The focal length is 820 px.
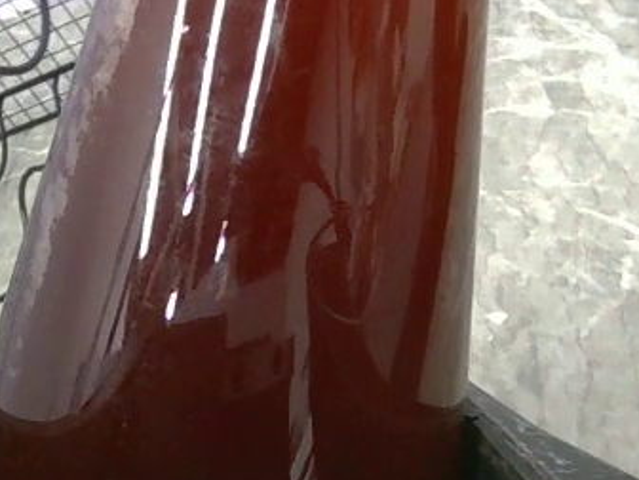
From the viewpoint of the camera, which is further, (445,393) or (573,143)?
(573,143)

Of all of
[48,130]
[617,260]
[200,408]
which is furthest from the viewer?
[48,130]

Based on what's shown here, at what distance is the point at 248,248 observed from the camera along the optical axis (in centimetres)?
9.1

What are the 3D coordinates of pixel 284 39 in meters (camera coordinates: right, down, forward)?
(-0.004, -0.023, 0.094)

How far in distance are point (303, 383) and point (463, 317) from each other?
0.027 meters

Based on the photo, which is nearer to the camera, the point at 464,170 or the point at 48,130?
the point at 464,170

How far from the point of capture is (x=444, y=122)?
0.103m

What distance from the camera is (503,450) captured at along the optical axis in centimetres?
10.5

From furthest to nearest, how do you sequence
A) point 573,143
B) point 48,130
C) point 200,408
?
1. point 48,130
2. point 573,143
3. point 200,408

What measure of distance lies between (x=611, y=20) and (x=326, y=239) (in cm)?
30.7

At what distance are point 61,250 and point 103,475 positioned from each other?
0.089ft

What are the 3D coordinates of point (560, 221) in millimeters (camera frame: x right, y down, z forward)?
(83, -6, 295)

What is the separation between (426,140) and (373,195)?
1.1 centimetres

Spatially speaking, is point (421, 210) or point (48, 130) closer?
point (421, 210)

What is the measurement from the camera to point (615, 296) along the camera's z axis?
0.876 feet

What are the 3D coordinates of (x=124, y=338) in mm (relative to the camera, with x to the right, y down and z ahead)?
(-22, 11, 91)

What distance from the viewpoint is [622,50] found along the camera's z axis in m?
0.344

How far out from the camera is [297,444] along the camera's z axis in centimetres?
9.1

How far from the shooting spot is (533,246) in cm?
29.2

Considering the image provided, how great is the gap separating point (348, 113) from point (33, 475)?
56mm

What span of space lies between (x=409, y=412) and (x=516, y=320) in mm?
182

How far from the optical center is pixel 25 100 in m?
0.520

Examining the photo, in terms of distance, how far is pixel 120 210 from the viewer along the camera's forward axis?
0.309ft
